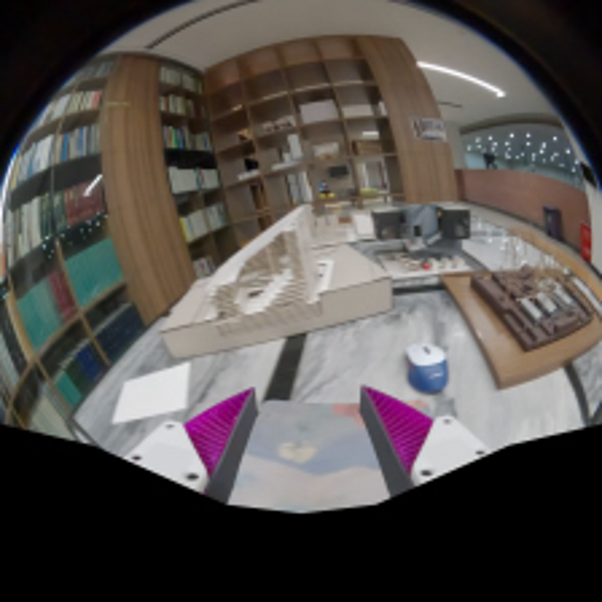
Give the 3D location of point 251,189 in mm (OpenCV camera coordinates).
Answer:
(-805, -1777, 3421)

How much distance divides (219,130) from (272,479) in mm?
3542

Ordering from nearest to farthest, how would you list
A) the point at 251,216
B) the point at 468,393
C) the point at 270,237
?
1. the point at 468,393
2. the point at 270,237
3. the point at 251,216

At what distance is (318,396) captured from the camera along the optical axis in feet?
1.142

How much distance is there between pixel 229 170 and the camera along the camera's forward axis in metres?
2.709

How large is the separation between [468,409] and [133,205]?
1978 mm

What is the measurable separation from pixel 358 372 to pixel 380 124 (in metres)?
3.187

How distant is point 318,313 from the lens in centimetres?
49.9

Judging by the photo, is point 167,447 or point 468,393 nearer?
point 167,447

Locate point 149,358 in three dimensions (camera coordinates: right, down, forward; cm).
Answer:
(-41.3, 15.9, 52.6)

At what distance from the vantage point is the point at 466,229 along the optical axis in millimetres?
549

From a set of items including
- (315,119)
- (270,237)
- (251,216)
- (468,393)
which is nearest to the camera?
(468,393)

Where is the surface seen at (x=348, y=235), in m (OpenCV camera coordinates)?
(0.260, -0.364, 1.265)

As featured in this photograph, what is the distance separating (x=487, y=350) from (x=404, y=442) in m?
0.352

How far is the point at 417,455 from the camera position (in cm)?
7.1

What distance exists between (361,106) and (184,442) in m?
3.853

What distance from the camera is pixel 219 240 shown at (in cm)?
281.6

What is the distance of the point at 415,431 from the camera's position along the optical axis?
0.090 meters

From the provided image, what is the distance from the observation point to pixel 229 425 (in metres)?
0.106

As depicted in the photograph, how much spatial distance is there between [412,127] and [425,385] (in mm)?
2879

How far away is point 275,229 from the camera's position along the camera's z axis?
0.491 m

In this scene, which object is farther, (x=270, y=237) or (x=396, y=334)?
(x=270, y=237)

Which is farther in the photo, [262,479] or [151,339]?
[151,339]
